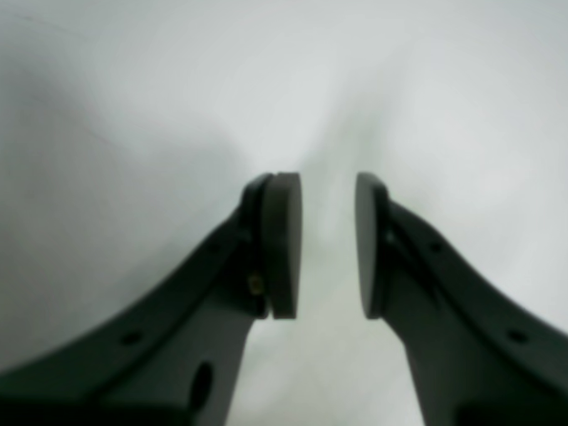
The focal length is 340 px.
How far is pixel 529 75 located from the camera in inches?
8.87

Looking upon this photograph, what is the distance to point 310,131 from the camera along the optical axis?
0.685 feet

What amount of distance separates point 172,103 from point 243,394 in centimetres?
16.5

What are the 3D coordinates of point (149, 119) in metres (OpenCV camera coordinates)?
(-0.076, -0.053, 0.207)

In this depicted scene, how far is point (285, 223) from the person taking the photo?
0.293ft

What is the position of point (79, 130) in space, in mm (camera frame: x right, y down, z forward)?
(-112, -45, 204)

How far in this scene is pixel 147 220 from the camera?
194 millimetres

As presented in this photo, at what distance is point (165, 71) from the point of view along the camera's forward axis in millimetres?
214

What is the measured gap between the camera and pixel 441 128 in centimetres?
21.3

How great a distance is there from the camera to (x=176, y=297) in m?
0.070

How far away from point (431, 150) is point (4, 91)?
0.249m

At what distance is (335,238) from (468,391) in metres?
0.138

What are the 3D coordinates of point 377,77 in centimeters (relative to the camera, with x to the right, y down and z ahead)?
(6.2, -8.9, 21.9)

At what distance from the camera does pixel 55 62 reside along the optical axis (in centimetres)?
21.3

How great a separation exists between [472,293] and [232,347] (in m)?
0.059

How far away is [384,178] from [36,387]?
18.6 cm

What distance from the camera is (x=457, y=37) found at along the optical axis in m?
0.229

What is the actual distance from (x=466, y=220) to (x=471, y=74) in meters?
0.105
